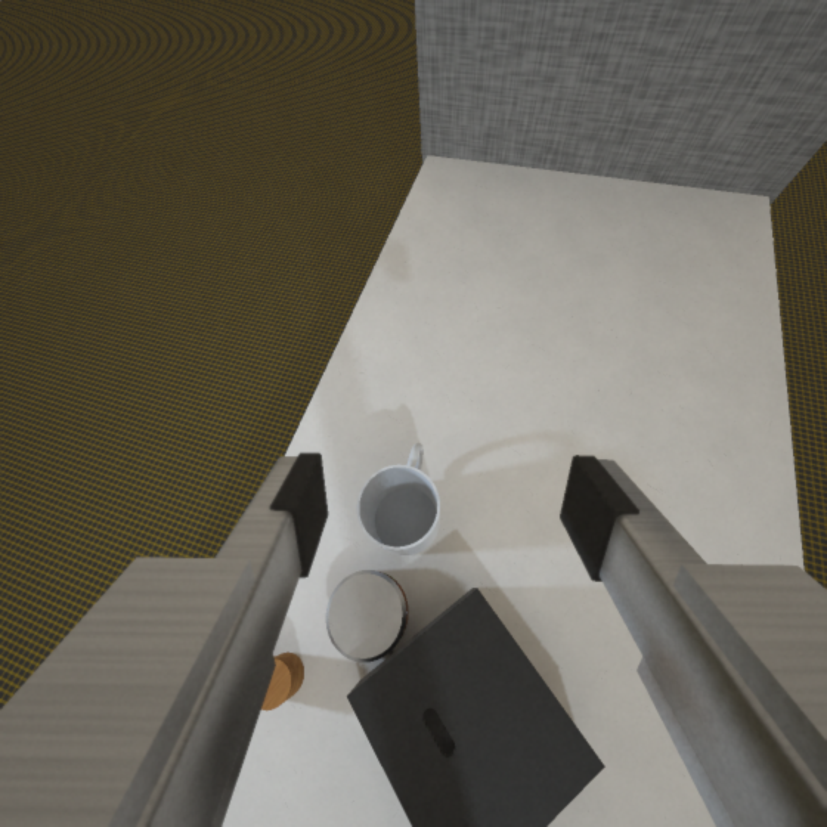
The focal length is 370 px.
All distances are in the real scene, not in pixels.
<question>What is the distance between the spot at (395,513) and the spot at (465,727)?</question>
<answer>About 21.1 centimetres.</answer>
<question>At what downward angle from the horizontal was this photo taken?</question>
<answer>About 65°.</answer>
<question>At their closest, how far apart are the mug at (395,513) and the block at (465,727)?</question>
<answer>About 6.3 centimetres.</answer>
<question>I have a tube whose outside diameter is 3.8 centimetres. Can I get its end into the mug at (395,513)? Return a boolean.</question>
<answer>True</answer>
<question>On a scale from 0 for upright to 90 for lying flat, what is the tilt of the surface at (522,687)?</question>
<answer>About 90°.</answer>
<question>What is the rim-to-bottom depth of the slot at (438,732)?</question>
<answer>About 0.7 centimetres.</answer>
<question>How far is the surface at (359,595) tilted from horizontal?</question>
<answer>About 0°.</answer>
